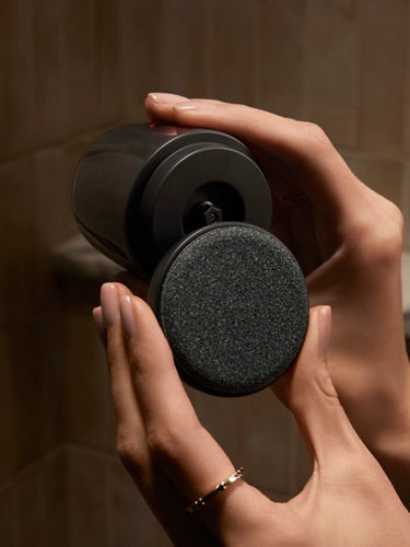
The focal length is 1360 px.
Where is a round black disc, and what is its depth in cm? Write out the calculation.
Position in the image: (231, 309)
Endpoints: (218, 225), (246, 394)
Size in pixels = √((246 − 218)² + (394 − 225)²) = 171 px
True size ≈ 4.9 cm
Depth = focal length × true size / size in pixels = 1360 × 4.9 / 171 = 39.0 cm
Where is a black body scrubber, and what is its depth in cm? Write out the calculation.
Position in the image: (198, 248)
Endpoints: (121, 126), (277, 377)
Size in pixels = √((277 − 121)² + (377 − 126)²) = 296 px
True size ≈ 8.7 cm
Depth = focal length × true size / size in pixels = 1360 × 8.7 / 296 = 40.0 cm
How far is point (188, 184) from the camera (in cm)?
40.6
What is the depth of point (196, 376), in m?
0.391
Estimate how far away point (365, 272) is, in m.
0.456
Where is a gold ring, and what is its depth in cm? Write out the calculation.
Position in the image: (217, 490)
Endpoints: (187, 511), (244, 469)
Size in pixels = √((244 − 187)² + (511 − 469)²) = 71 px
True size ≈ 2.0 cm
Depth = focal length × true size / size in pixels = 1360 × 2.0 / 71 = 38.3 cm
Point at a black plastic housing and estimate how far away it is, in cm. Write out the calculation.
Position in the image: (162, 189)
Endpoints: (72, 207), (260, 170)
Size in pixels = √((260 − 72)² + (207 − 170)²) = 192 px
True size ≈ 5.9 cm
Depth = focal length × true size / size in pixels = 1360 × 5.9 / 192 = 41.8 cm
